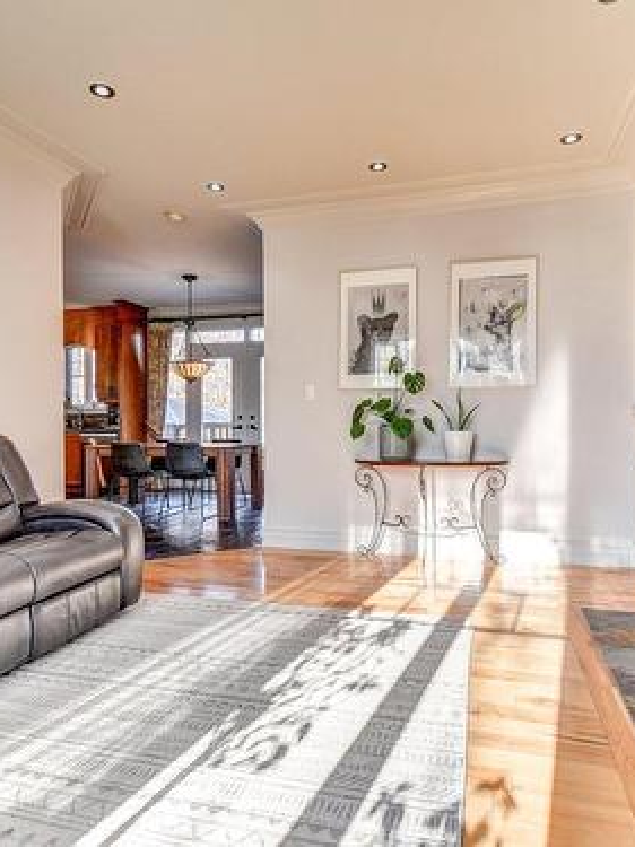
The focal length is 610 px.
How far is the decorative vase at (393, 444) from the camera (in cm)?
418.0
